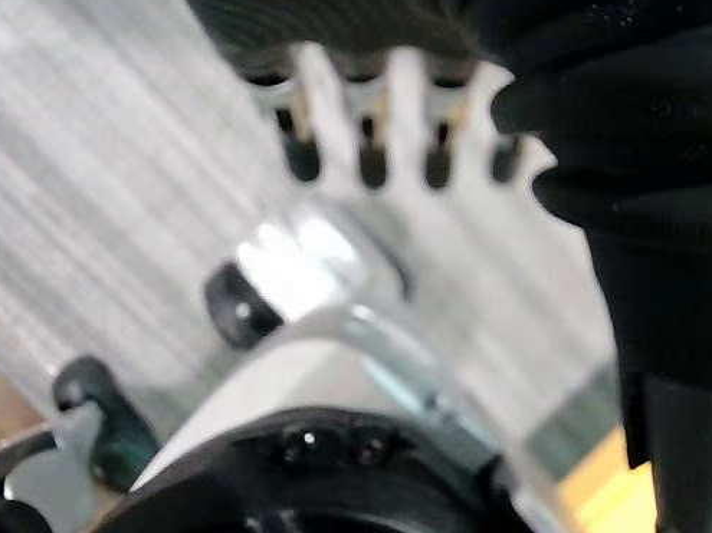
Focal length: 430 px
Operator: Give a pixel on the grey striped carpet, and its distance along the optical axis in inches. It may not be in the frame, in which case answer "None".
Robot: column 45, row 85, 21.8 inches
